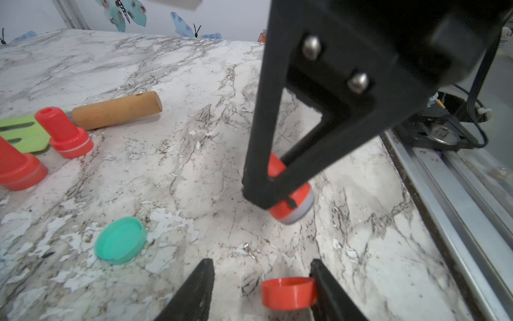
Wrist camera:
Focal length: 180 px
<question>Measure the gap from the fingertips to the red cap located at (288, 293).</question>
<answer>about 1.0 in</answer>
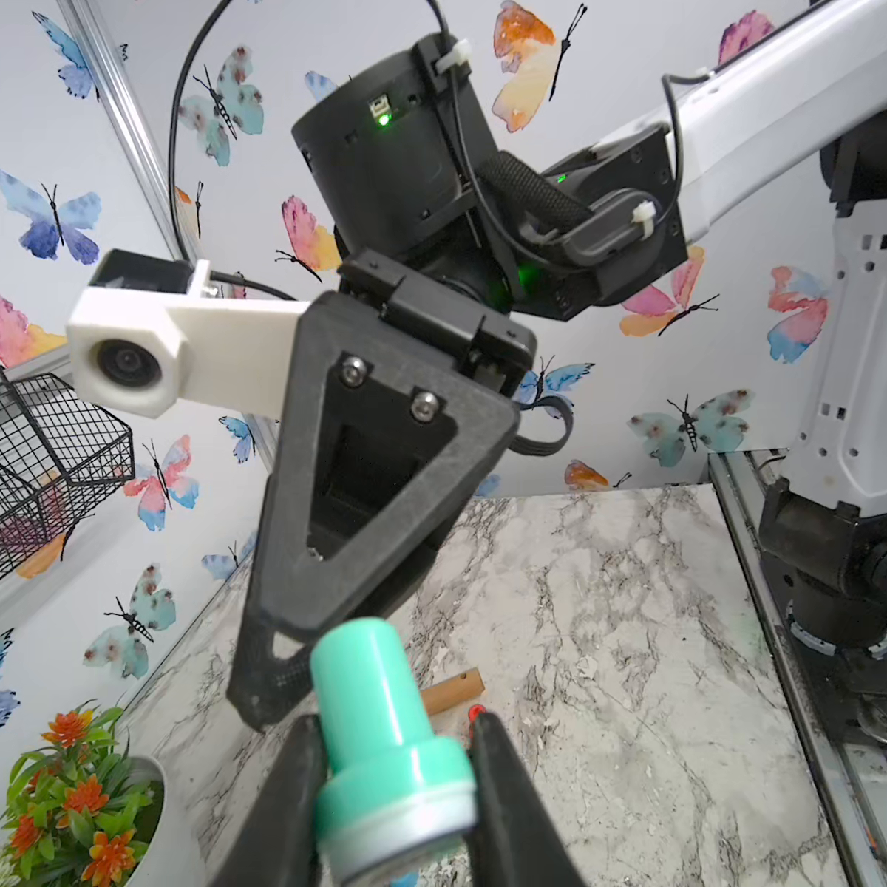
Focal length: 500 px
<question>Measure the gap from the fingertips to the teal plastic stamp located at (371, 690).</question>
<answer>about 0.7 in</answer>
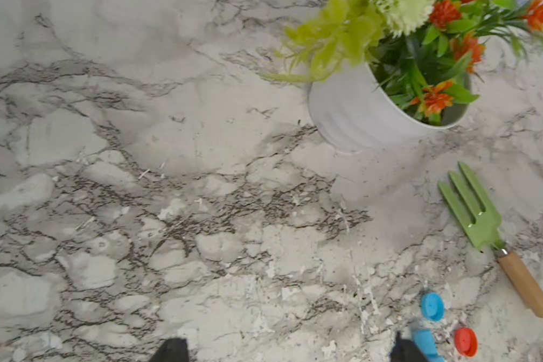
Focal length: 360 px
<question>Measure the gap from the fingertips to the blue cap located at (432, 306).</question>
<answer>about 13.5 in</answer>
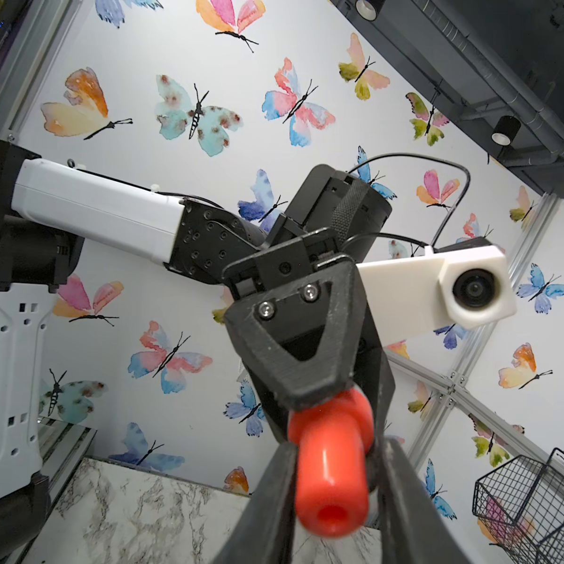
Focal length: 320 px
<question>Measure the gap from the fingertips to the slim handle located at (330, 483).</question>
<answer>about 1.0 in</answer>
